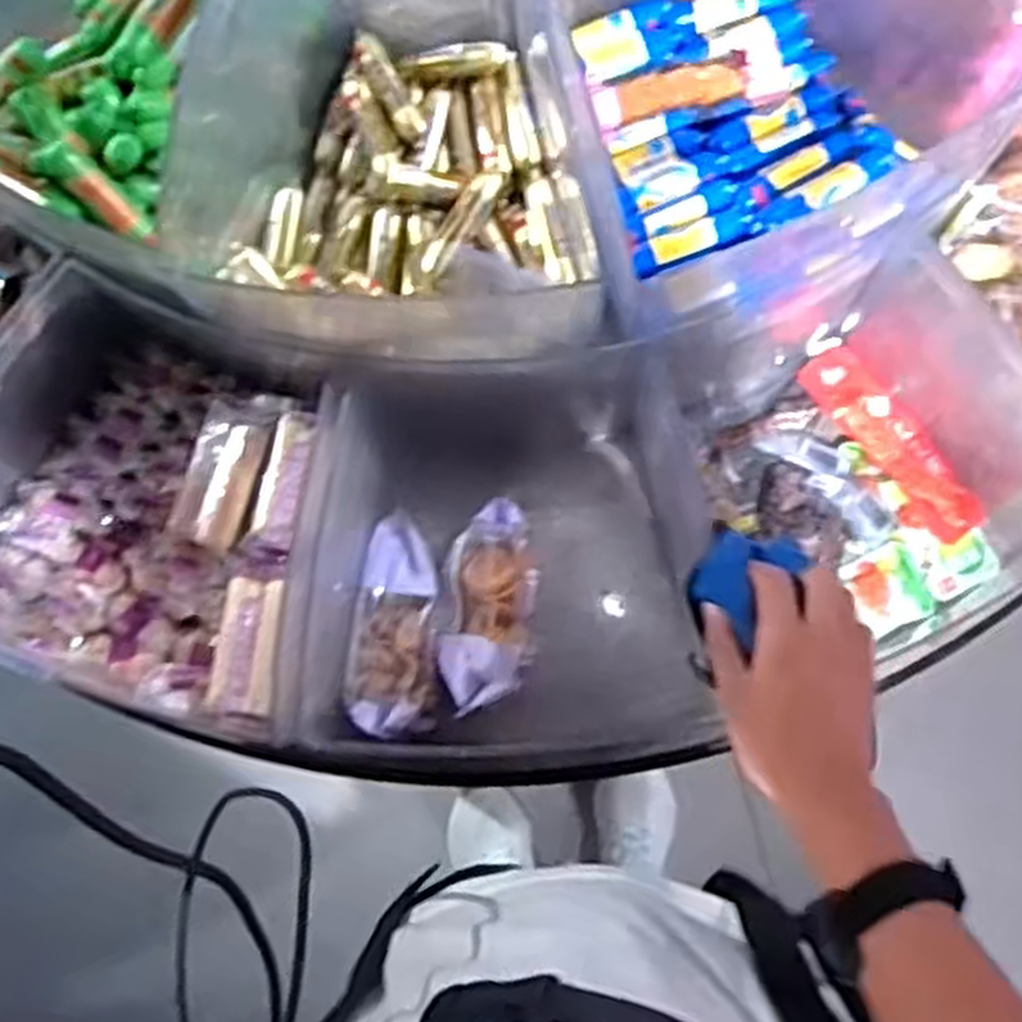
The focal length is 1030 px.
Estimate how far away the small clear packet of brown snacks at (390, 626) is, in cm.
75.7
